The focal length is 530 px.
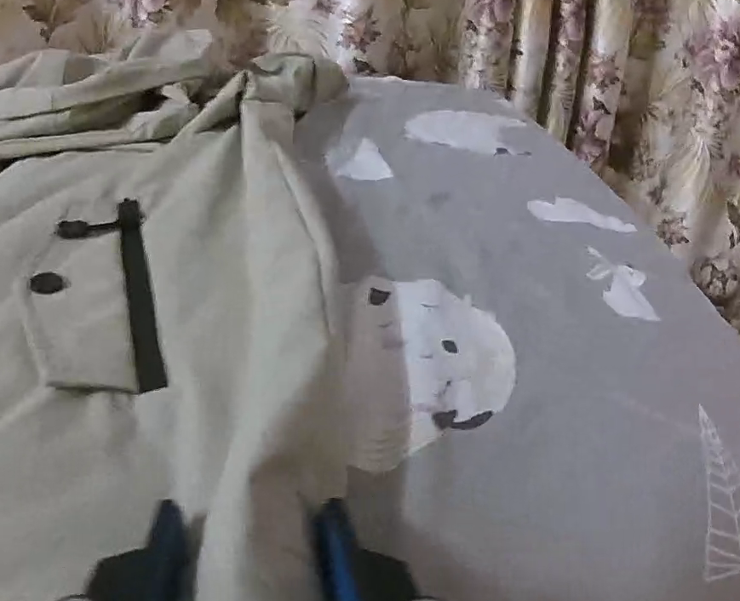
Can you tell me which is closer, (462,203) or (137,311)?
(137,311)

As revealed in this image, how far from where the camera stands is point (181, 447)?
0.454 feet

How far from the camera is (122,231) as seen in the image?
0.767 ft

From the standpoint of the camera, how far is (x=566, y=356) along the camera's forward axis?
20.1 centimetres

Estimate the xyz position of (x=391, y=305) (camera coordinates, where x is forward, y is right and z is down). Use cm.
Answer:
(20.8, 0.8, 0.2)

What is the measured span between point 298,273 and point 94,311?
0.266ft

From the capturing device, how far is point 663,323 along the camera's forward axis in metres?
0.235

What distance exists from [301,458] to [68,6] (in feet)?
2.572

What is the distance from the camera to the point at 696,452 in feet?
0.549

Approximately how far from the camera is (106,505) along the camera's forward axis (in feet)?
0.396

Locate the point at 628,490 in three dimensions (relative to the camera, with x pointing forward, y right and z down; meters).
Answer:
(0.150, 0.088, 0.057)

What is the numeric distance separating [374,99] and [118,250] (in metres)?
0.355

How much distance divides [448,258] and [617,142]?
2.208ft

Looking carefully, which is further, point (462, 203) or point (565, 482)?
point (462, 203)

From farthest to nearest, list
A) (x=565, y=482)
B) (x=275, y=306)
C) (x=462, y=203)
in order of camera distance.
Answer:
(x=462, y=203) > (x=275, y=306) > (x=565, y=482)

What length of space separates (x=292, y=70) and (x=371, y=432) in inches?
13.58

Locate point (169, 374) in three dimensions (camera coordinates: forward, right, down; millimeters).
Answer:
(161, -65, 23)

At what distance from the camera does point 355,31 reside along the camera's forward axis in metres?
0.619

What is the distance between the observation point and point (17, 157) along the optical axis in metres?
0.319

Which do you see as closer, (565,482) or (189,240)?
(565,482)

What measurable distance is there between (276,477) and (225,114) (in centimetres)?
29.9

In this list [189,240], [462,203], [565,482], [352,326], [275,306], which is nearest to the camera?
[565,482]

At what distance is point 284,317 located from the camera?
0.166m
